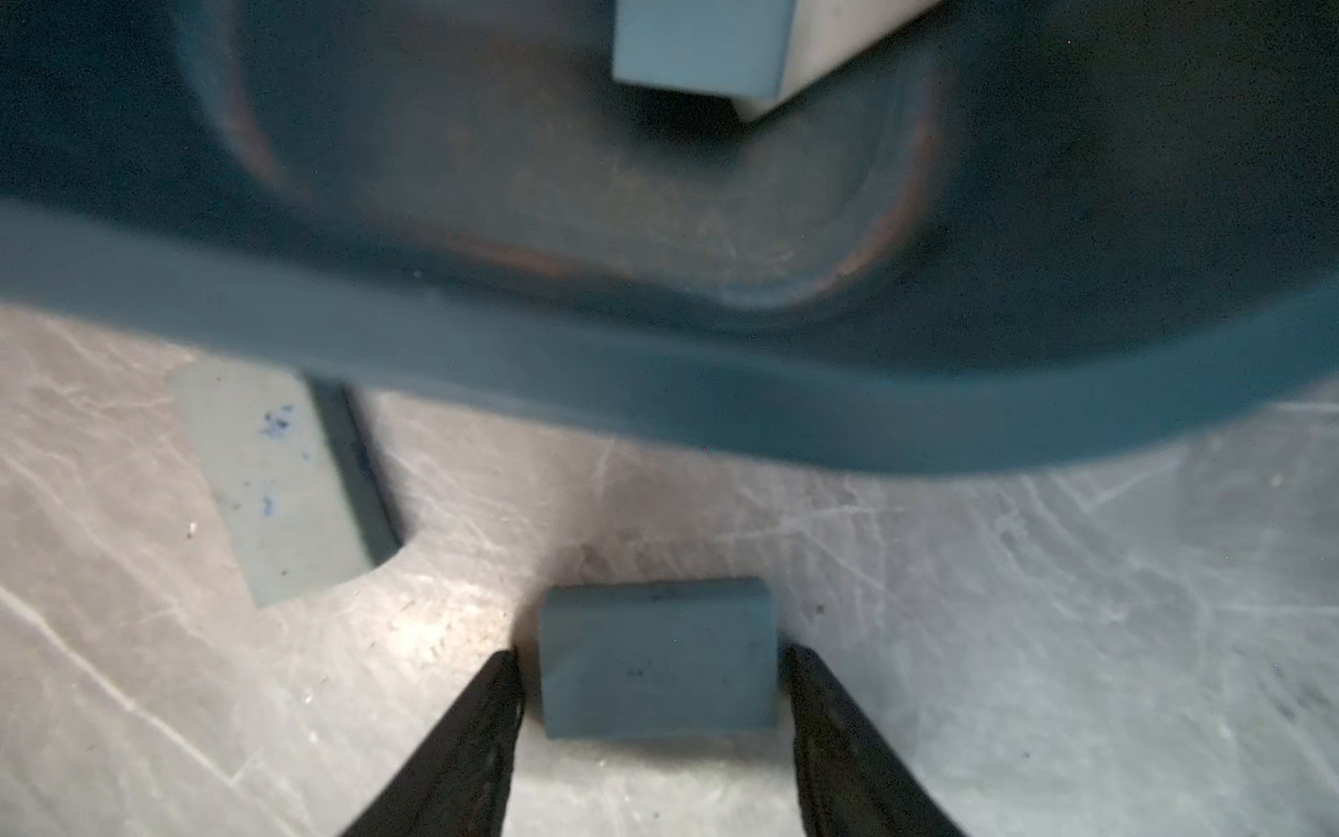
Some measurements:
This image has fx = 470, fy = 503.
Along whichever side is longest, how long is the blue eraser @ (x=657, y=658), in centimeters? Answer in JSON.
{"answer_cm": 4.5}
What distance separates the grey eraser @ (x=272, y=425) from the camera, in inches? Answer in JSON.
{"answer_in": 3.3}
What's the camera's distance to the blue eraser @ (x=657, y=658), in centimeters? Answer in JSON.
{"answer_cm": 8.8}
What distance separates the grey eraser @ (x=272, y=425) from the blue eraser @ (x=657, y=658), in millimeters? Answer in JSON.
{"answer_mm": 81}
